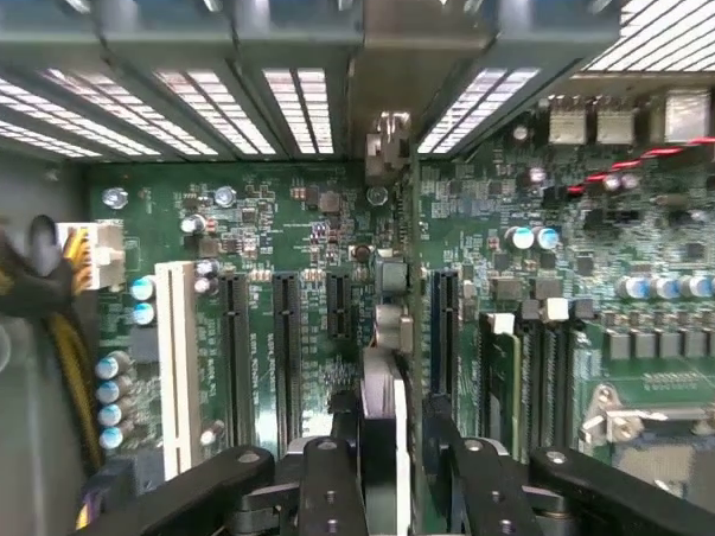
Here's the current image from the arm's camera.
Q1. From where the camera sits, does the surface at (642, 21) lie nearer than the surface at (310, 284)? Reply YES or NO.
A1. YES.

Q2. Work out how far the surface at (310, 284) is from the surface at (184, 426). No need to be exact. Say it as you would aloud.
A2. Seventy-one millimetres.

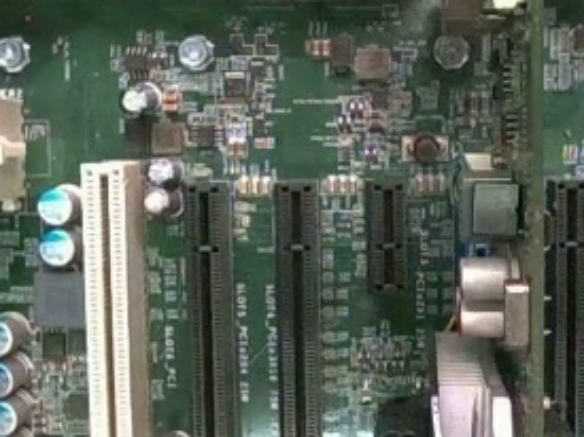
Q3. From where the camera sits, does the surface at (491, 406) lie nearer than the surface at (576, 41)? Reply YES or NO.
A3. YES.

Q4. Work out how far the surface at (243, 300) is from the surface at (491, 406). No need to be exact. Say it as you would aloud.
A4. Eighty-seven millimetres.

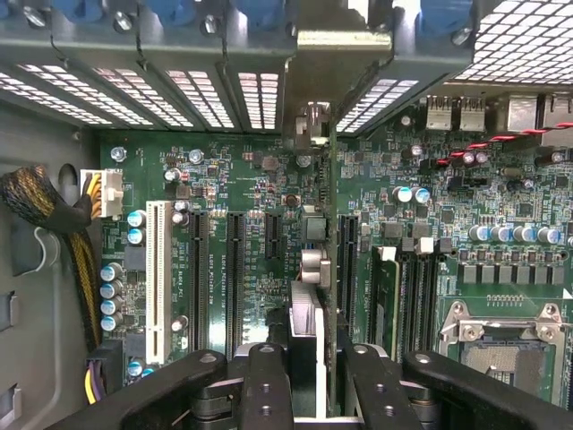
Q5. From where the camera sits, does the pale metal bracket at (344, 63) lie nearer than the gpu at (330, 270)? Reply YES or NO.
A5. YES.

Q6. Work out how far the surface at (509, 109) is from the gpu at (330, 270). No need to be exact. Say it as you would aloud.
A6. One hundred twenty-seven millimetres.

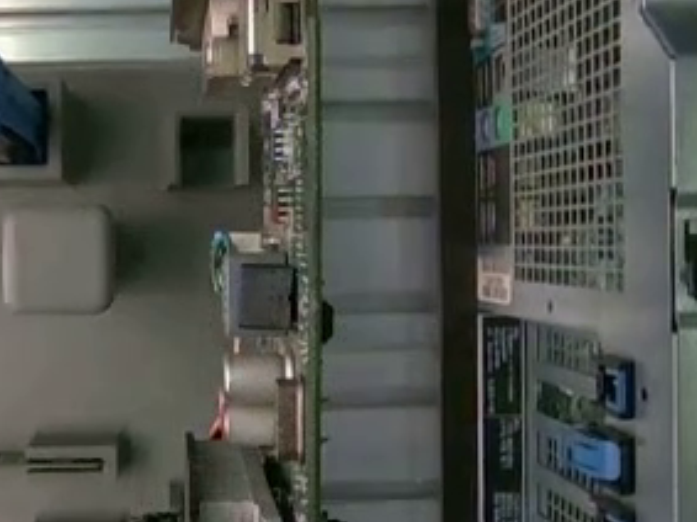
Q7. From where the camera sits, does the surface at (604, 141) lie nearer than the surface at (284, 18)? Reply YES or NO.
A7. NO.

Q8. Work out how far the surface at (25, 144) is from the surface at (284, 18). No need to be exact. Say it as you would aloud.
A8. Two hundred twenty-four millimetres.

